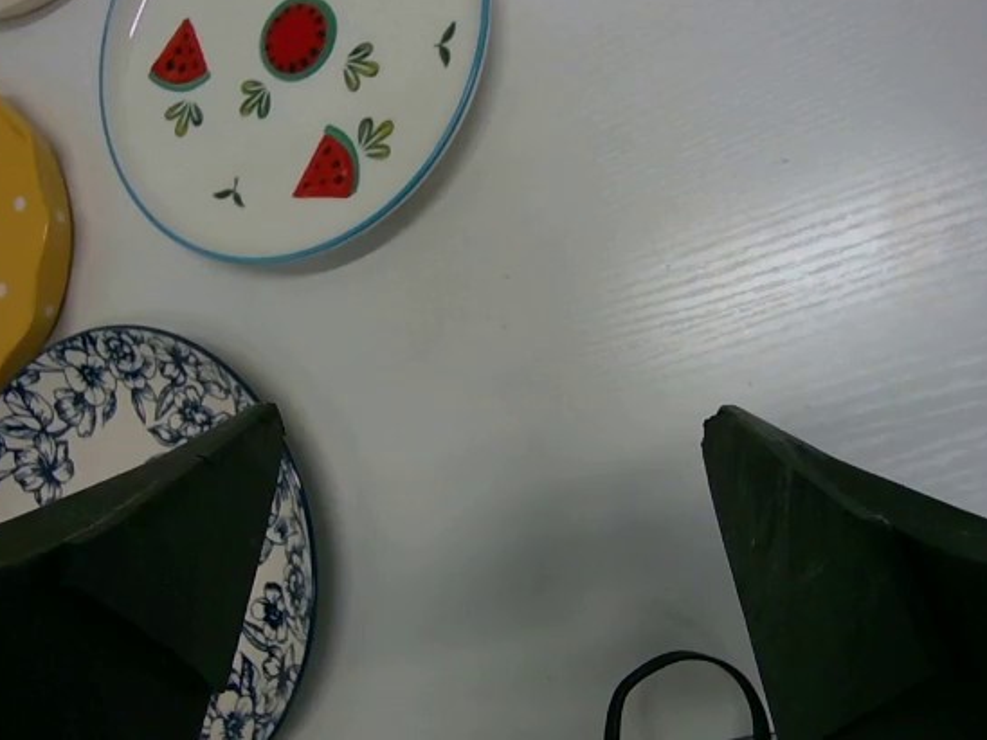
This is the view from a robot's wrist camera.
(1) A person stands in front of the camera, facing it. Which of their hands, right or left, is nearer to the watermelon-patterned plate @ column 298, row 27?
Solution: right
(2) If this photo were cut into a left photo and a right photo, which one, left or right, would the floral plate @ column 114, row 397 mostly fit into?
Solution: left
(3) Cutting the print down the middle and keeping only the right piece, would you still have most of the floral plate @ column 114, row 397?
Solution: no
